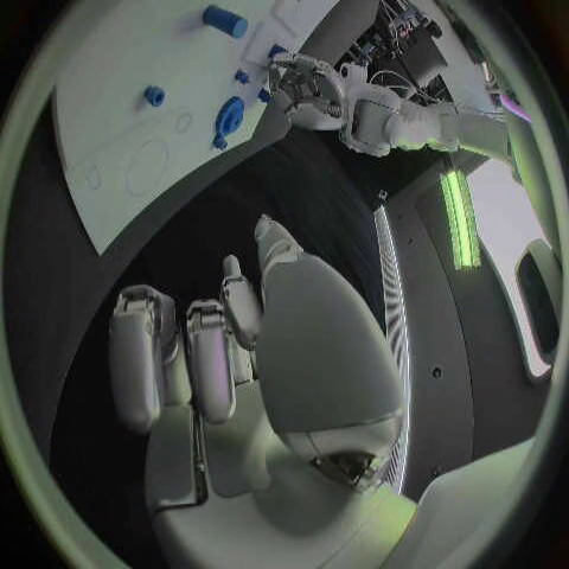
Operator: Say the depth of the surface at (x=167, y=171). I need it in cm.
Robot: ~16.9 centimeters
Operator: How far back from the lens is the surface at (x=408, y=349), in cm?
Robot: ~112.6 centimeters
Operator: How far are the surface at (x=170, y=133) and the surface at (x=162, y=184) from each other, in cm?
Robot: ~6.8 centimeters
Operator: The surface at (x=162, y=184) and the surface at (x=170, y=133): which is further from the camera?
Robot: the surface at (x=162, y=184)
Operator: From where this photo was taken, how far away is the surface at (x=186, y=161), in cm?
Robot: ~19.6 centimeters
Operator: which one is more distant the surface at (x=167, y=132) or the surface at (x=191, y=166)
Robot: the surface at (x=191, y=166)
